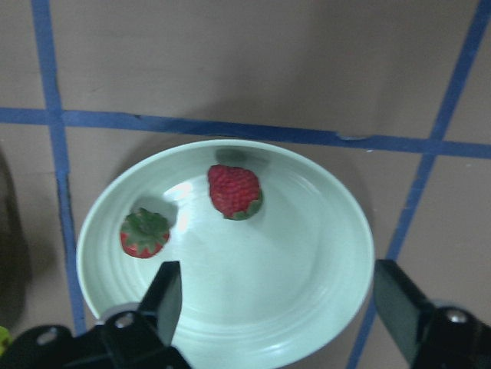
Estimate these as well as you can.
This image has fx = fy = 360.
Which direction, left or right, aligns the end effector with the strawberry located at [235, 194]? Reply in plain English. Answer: To line up with the strawberry located at [235, 194], the gripper must shift left.
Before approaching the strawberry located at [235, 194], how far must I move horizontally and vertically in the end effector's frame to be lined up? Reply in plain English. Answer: To line the gripper up with the strawberry located at [235, 194] in its own frame, it should move 22 mm to the left and 23 mm up.
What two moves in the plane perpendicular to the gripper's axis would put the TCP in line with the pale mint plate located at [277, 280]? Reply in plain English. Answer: The sideways and vertical offset from the gripper's axis to the pale mint plate located at [277, 280] is 5 mm to the right and 56 mm down.
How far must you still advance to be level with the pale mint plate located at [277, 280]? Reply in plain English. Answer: The forward distance from the fingertips along the approach axis to the pale mint plate located at [277, 280] is 100 mm.
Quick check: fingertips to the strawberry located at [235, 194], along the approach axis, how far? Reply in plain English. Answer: Along the tool axis, the strawberry located at [235, 194] sits beyond the tool tip by 50 mm.
